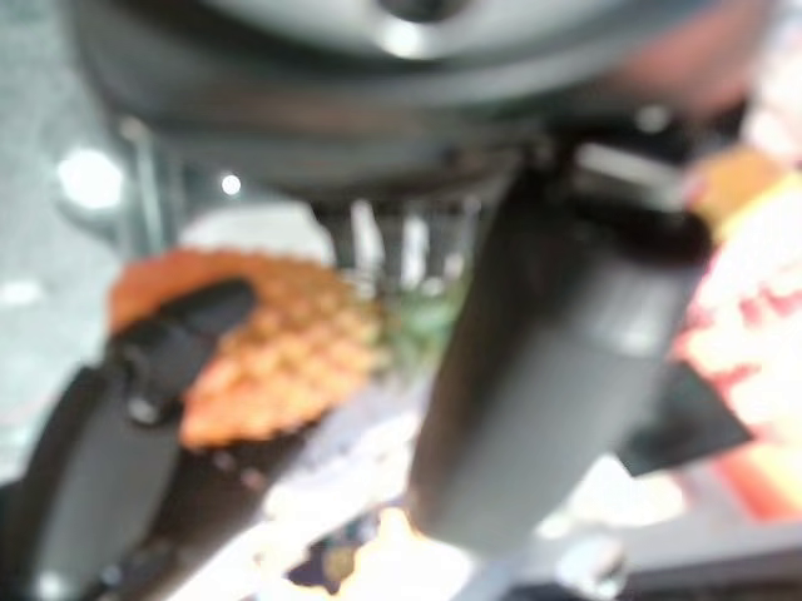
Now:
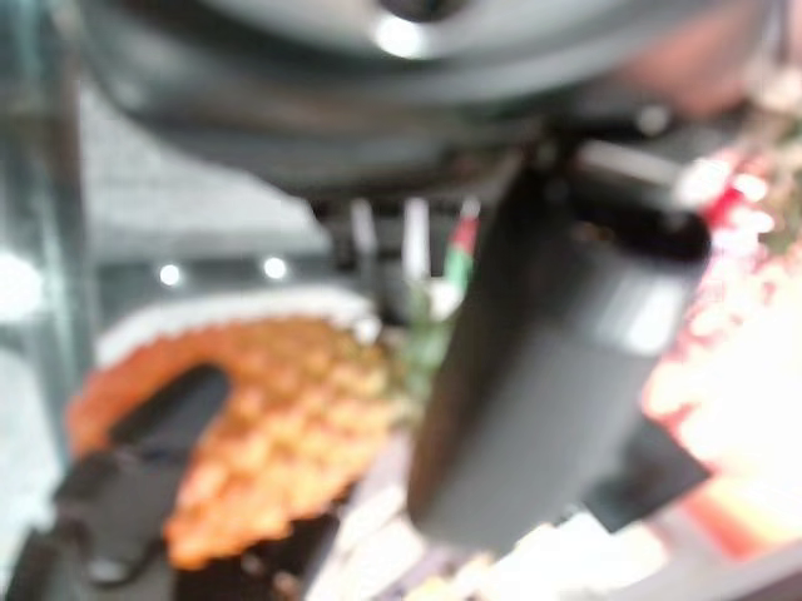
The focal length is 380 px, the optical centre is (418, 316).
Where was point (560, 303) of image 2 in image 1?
on the gripper
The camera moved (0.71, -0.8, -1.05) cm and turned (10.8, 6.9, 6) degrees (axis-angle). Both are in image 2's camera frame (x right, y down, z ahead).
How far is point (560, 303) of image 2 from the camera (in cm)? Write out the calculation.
Same point in image 1: it moves with the camera, so can't triangulate
Estimated depth ≈ 7.2 cm
